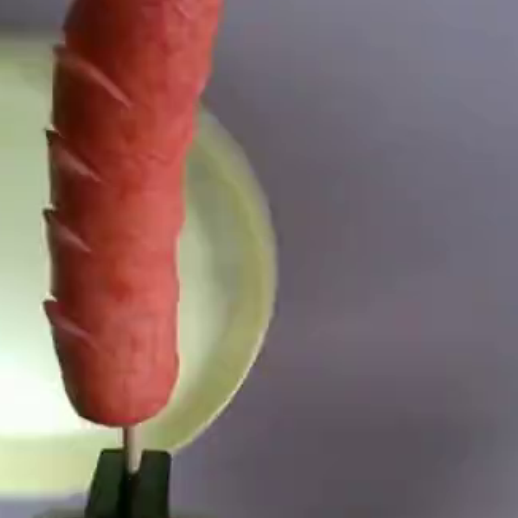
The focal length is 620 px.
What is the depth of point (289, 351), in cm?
27.9
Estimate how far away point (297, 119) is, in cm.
22.8
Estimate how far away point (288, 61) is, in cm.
21.7
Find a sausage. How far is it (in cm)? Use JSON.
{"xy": [132, 61], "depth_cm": 9.5}
